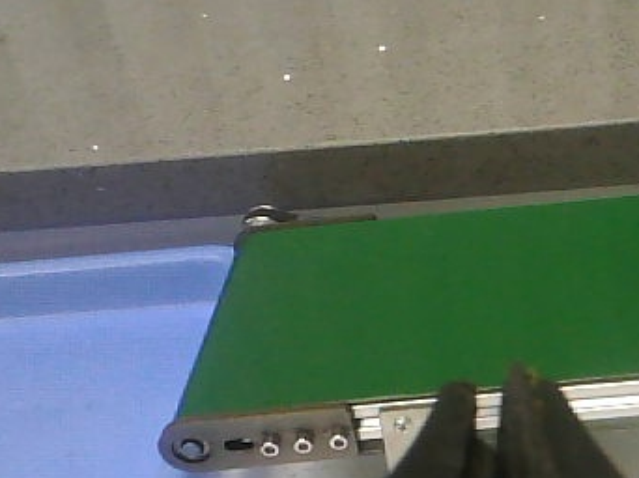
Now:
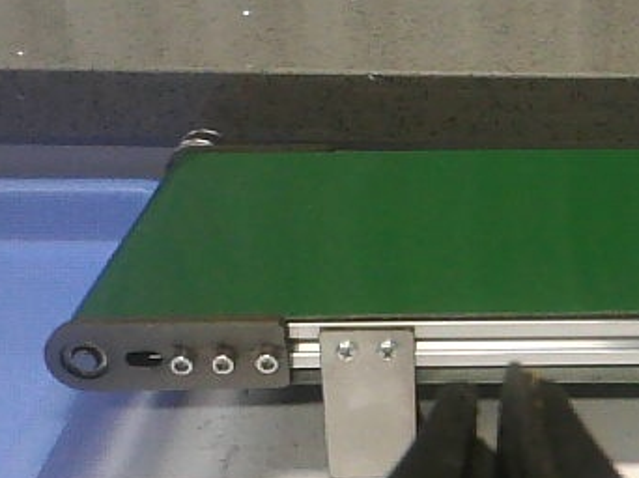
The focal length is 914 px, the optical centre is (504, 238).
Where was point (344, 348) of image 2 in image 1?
[400, 423]
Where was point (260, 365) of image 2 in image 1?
[333, 443]
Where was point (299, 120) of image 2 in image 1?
[344, 185]
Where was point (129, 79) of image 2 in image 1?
[193, 165]
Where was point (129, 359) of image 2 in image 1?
[227, 445]
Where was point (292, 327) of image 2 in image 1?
[356, 409]
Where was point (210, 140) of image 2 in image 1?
[268, 216]
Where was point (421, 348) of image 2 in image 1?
hidden
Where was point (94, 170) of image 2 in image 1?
[171, 243]
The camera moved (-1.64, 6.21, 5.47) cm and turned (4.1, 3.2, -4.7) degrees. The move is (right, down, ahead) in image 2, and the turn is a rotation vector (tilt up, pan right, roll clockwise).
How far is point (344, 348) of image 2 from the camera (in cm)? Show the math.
Same point in image 1: (400, 423)
Lens distortion: small
With the camera's turn undone = (400, 423) rotated by (-4.1, -3.2, 4.7) degrees = (328, 482)
Disparity in y = 482 − 348 = 134 px
Pixels from centre = 482 − 238 = 244 px
Depth = (focal length × move down − pixels from centre × move ahead) ÷ disparity = (914 × 6.21 − 244 × 5.47) ÷ 134 = (5675.94 − 1334.68) ÷ 134 = 4341.26 ÷ 134 = 32.4 cm
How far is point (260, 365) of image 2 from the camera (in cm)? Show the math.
Same point in image 1: (333, 443)
Lens distortion: small
With the camera's turn undone = (333, 443) rotated by (-4.1, -3.2, 4.7) degrees = (256, 499)
Disparity in y = 499 − 365 = 134 px
Pixels from centre = 499 − 238 = 261 px
Depth = (focal length × move down − pixels from centre × move ahead) ÷ disparity = (914 × 6.21 − 261 × 5.47) ÷ 134 = (5675.94 − 1427.67) ÷ 134 = 4248.27 ÷ 134 = 31.7 cm
